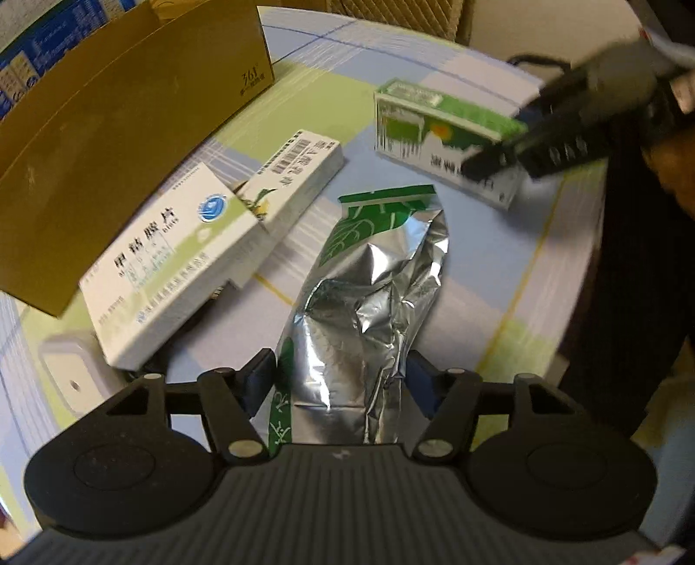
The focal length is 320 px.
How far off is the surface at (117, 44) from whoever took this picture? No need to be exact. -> Close to 26 centimeters.
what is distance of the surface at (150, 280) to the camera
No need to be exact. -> The surface at (150, 280) sits about 16 centimeters away.
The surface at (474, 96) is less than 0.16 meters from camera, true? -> no
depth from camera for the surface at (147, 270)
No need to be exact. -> It's about 16 centimeters away.
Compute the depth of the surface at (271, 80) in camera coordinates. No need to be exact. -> 30 centimeters, roughly.
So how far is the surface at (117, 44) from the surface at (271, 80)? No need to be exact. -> I get 25 centimeters.
